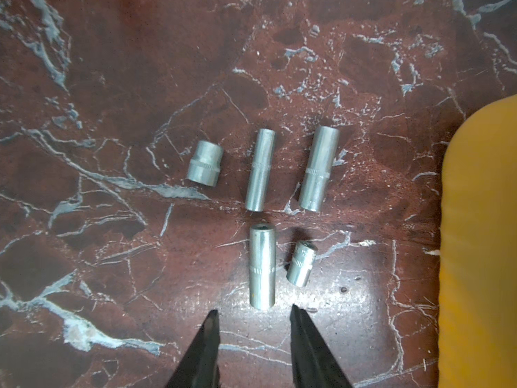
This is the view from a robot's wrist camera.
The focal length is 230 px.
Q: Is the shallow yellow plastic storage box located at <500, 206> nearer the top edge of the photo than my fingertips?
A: Yes.
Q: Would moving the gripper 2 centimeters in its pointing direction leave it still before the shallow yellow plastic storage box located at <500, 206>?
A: Yes
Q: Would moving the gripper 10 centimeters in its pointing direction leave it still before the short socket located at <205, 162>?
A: No
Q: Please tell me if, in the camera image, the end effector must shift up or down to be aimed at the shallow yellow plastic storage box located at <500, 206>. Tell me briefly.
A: Up, in the image.
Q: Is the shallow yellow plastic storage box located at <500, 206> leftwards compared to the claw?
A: No
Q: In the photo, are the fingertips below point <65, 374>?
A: No.
